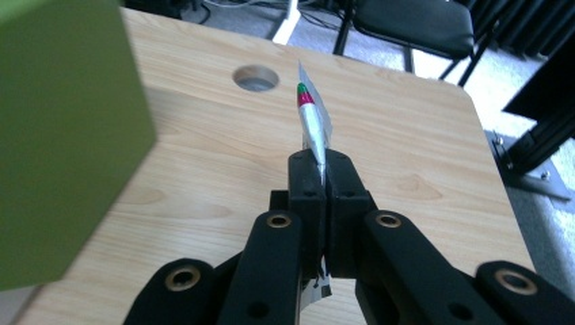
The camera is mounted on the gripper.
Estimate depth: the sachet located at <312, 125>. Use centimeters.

11.3 centimeters

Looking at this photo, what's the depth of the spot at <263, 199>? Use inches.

8.7 inches

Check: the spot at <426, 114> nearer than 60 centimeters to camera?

yes

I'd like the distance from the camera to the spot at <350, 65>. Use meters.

0.358 meters

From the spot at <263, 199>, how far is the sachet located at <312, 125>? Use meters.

0.119 meters

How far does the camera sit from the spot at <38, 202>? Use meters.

0.141 meters

